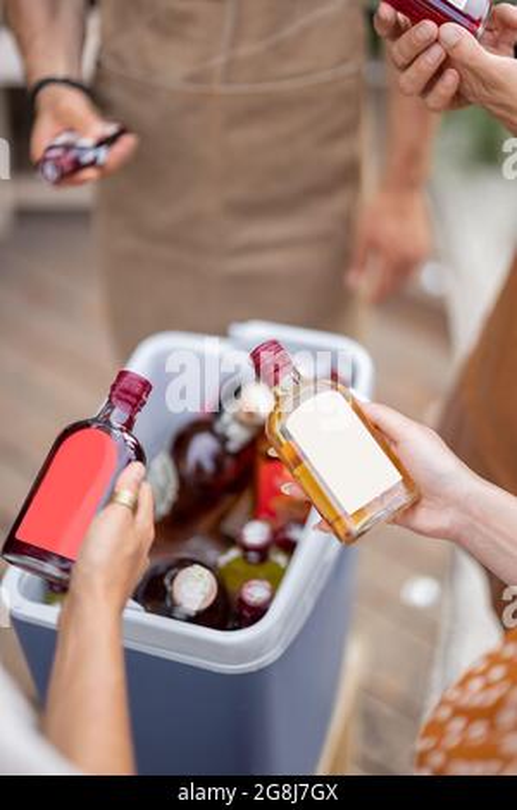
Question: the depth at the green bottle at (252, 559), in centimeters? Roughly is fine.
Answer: It's 129 cm away.

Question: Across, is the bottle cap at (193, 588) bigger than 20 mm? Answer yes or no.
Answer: yes

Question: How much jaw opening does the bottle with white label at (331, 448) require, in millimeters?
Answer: 68 mm, roughly.

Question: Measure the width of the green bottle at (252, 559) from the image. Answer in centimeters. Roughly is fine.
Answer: About 7 cm across.

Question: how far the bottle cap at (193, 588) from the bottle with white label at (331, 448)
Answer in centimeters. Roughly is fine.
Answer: Roughly 25 cm in a straight line.

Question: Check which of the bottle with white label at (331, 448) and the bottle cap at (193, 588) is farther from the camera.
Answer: The more distant is the bottle cap.

